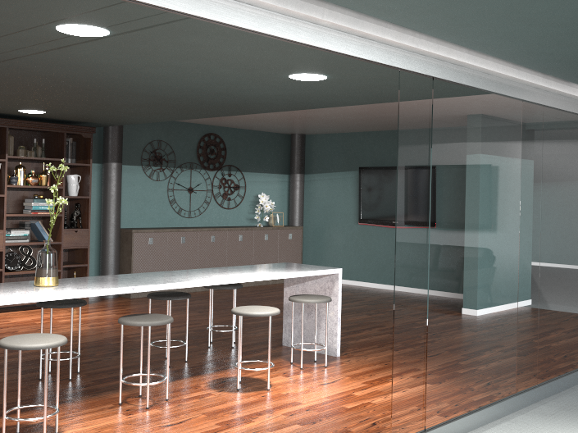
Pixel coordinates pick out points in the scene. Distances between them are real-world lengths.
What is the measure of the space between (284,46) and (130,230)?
5516 mm

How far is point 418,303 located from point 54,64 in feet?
8.69

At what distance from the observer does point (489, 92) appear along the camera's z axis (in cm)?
403

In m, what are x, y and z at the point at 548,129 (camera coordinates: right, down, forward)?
(1.68, -0.56, 4.60)

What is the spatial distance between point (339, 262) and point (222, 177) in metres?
2.12

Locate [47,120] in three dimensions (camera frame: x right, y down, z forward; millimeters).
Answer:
(-2673, -1061, 8190)

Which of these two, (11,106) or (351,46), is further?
(11,106)

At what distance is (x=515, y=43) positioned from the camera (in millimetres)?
3462

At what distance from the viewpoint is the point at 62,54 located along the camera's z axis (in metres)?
4.18

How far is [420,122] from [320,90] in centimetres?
178

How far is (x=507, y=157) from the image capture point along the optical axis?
4.21m

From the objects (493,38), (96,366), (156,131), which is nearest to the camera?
(493,38)

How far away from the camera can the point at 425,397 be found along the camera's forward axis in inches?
145

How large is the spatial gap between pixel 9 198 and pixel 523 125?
5822 mm

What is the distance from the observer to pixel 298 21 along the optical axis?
2890mm

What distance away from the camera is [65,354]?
5745 millimetres

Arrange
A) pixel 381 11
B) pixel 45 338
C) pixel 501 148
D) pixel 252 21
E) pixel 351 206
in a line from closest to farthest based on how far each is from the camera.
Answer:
1. pixel 252 21
2. pixel 381 11
3. pixel 45 338
4. pixel 501 148
5. pixel 351 206

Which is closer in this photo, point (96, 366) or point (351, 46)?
point (351, 46)

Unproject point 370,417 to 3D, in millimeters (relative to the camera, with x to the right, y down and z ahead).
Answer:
(472, 1154, 4193)

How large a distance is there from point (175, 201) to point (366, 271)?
287cm

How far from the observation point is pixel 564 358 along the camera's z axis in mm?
4866

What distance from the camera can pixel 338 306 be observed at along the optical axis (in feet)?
18.9

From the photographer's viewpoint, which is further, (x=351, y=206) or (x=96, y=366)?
(x=351, y=206)
